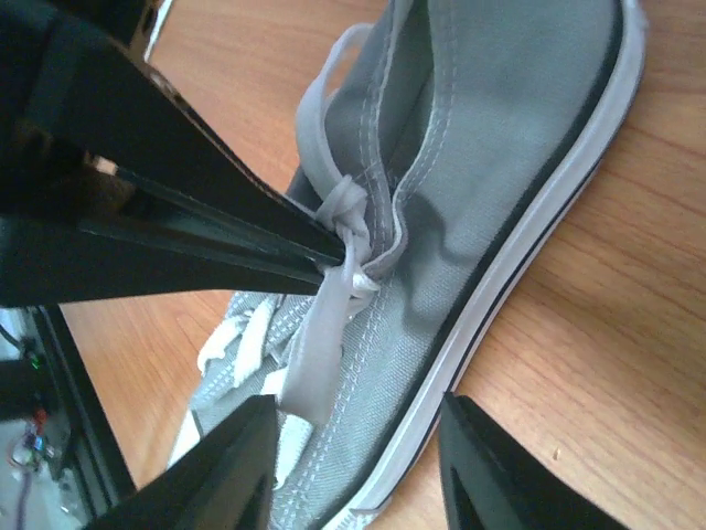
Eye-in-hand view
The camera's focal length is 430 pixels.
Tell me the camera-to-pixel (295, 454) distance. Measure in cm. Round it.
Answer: 15
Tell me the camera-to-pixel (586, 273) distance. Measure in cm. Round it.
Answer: 13
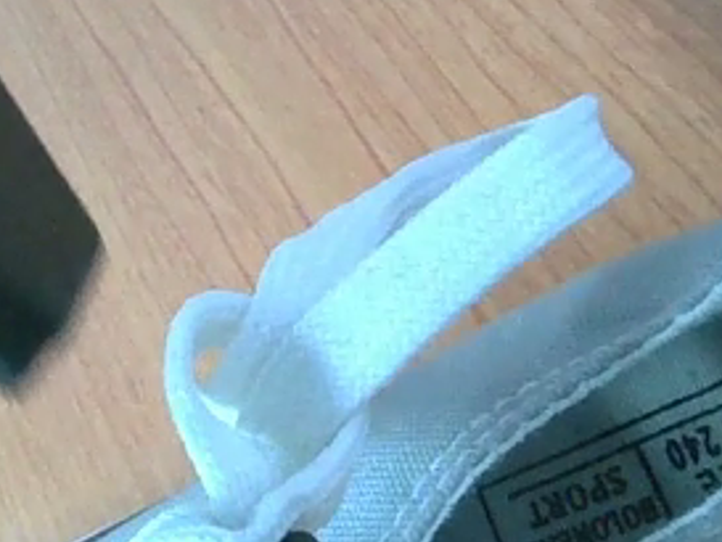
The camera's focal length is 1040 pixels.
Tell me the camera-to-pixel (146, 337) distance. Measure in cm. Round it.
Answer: 23
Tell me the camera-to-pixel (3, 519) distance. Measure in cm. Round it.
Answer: 23
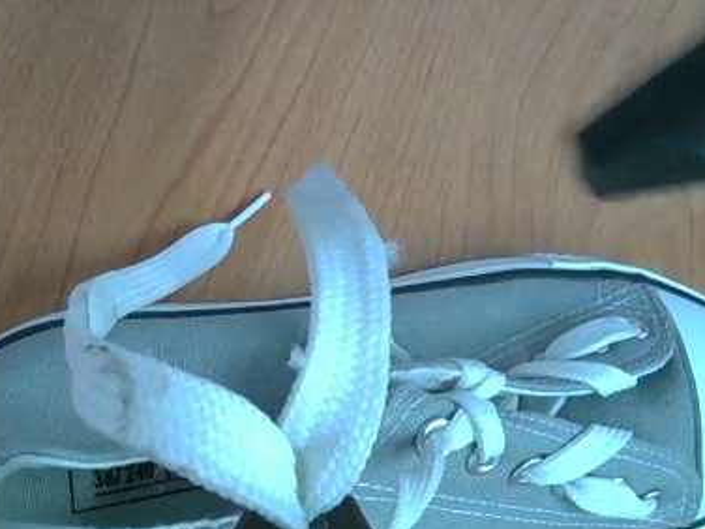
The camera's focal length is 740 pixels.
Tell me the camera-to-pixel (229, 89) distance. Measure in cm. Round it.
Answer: 22
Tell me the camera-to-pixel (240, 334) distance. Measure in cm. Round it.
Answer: 17
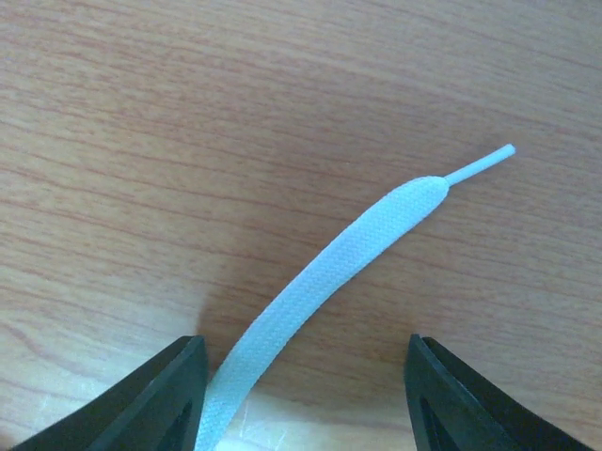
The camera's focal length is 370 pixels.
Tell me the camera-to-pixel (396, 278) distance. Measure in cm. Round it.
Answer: 10
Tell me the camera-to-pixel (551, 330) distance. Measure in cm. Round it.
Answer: 10
